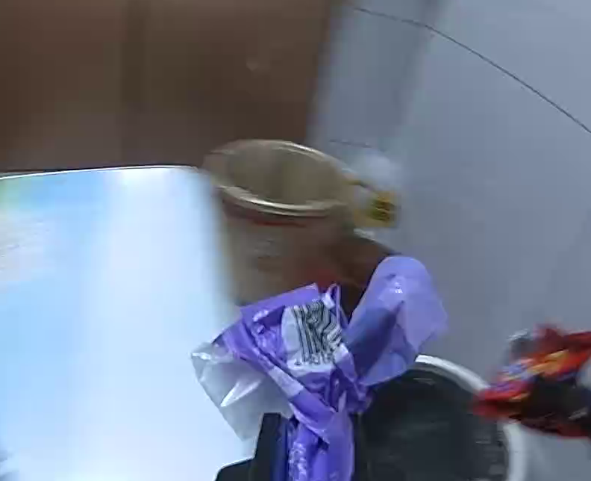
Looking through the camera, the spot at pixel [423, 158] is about 83 cm away.
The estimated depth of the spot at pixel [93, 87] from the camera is 100 cm.
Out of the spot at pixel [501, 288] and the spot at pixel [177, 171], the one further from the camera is the spot at pixel [501, 288].
